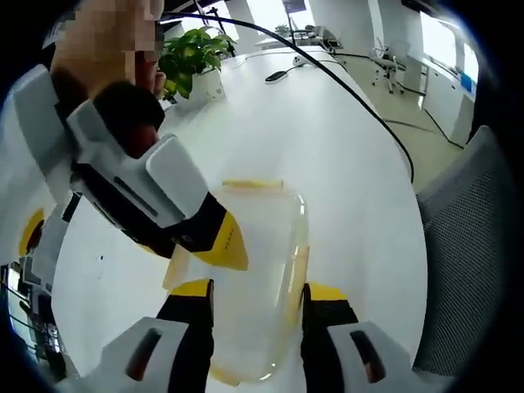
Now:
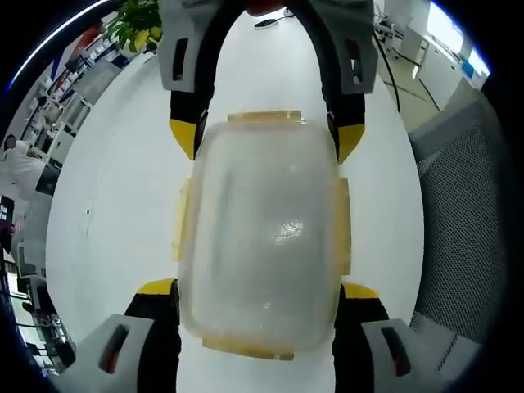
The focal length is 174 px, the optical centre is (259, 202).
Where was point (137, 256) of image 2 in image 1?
[147, 313]
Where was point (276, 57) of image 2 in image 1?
[284, 120]
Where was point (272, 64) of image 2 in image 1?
[280, 129]
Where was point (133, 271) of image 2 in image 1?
hidden
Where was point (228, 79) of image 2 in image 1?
[238, 148]
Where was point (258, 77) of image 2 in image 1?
[266, 146]
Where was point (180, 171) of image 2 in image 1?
hidden
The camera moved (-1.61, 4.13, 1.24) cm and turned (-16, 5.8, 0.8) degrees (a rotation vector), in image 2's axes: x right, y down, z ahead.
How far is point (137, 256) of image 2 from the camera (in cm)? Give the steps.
Match in image 1: (147, 313)
Lens distortion: too large to triangulate
Depth ≈ 19.0 cm
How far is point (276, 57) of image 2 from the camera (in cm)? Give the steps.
Match in image 1: (284, 120)
Lens distortion: too large to triangulate
Depth ≈ 26.7 cm
